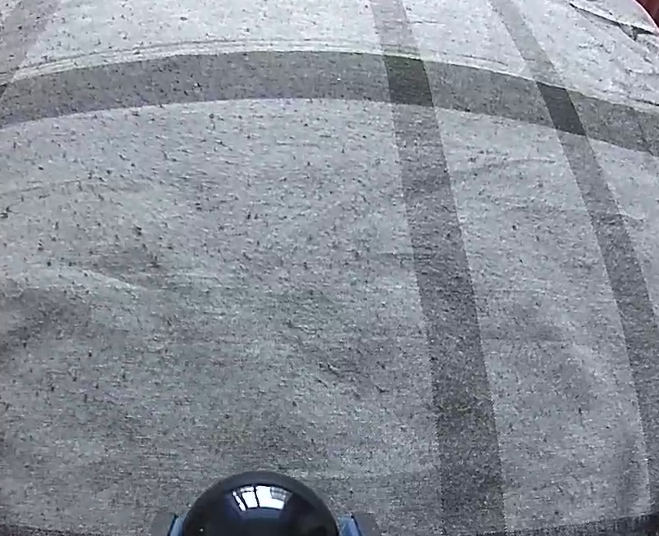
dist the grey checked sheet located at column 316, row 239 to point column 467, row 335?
Roughly 8.3 centimeters.
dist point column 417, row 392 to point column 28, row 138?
Roughly 27.2 centimeters.
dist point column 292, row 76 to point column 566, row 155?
Roughly 18.0 centimeters.
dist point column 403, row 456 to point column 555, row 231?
Roughly 15.6 centimeters.
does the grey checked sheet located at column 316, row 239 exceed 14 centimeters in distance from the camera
yep
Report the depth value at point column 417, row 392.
Roughly 20.6 centimeters from the viewpoint.
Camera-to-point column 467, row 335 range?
The camera is 22.4 centimeters from point column 467, row 335.
